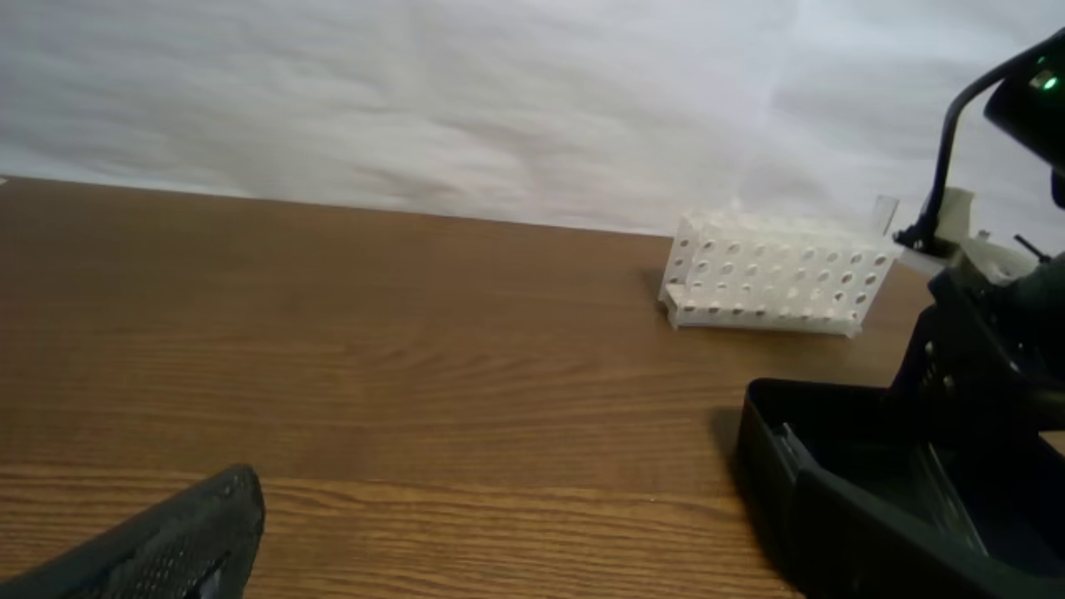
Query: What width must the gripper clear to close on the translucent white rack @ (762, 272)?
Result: About 10.1 centimetres
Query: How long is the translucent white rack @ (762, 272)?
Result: About 18.4 centimetres
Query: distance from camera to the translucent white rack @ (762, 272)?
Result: About 45.6 centimetres
